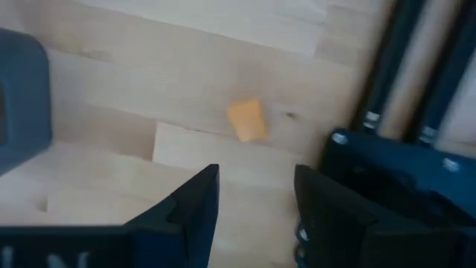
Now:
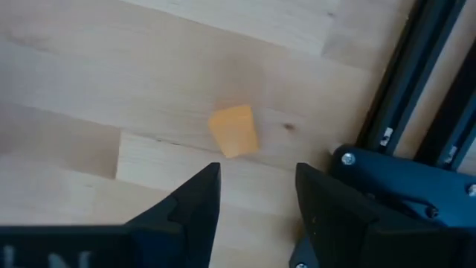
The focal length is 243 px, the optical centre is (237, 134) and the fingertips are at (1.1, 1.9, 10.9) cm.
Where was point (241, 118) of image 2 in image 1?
[251, 109]
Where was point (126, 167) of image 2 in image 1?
[161, 151]
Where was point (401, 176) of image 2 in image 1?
[387, 153]
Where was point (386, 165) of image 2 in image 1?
[374, 144]
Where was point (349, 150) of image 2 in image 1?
[342, 132]
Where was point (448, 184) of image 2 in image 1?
[427, 159]
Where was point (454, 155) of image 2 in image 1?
[433, 136]
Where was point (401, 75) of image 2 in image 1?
[381, 70]
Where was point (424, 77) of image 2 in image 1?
[401, 69]
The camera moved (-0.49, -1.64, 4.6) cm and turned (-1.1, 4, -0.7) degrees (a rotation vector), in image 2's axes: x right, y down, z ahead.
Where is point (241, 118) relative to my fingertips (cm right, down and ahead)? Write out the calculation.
Match in image 1: (251, 109)
Lens distortion: small
Corrected for the turn = (251, 109) rotated by (1.1, -4, 0.7) degrees = (234, 104)
Shift in y = 104 − 118 = -14 px
Pixels from centre = 104 − 134 = -30 px
Depth = (focal length × move down − pixels from centre × move ahead) ÷ shift = (243 × (-1.64) − (-30) × 4.6) ÷ (-14) = (-398.52 − (-138)) ÷ (-14) = -260.52 ÷ (-14) = 18.6 cm
Right of the camera = (x − centre x) × depth ÷ focal length = (241 − 237) × 18.6 ÷ 243 = 0.3 cm
Down from the camera = (y − centre y) × depth ÷ focal length = (118 − 134) × 18.6 ÷ 243 = -1.2 cm
Offset = (right, down, depth) − fingertips = (0.3, -1.2, 18.6) − (1.1, 1.9, 10.9) = (-0.8, -3.1, 7.7) cm
Would closing now pinch that exact spot? no
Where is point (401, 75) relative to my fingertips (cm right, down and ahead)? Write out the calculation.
Match in image 1: (381, 70)
Lens distortion: small
Corrected for the turn = (381, 70) rotated by (1.1, -4, 0.7) degrees = (360, 69)
Shift in x = 360 − 401 = -41 px
Pixels from centre = 360 − 237 = 123 px
Depth = (focal length × move right − pixels from centre × move ahead) ÷ shift = (243 × (-0.49) − 123 × 4.6) ÷ (-41) = (-119.07 − 565.8) ÷ (-41) = -684.87 ÷ (-41) = 16.7 cm
Right of the camera = (x − centre x) × depth ÷ focal length = (401 − 237) × 16.7 ÷ 243 = 11.3 cm
Down from the camera = (y − centre y) × depth ÷ focal length = (75 − 134) × 16.7 ÷ 243 = -4.1 cm
Offset = (right, down, depth) − fingertips = (11.3, -4.1, 16.7) − (1.1, 1.9, 10.9) = (10.2, -6.0, 5.8) cm
Would closing now pinch that exact spot? no
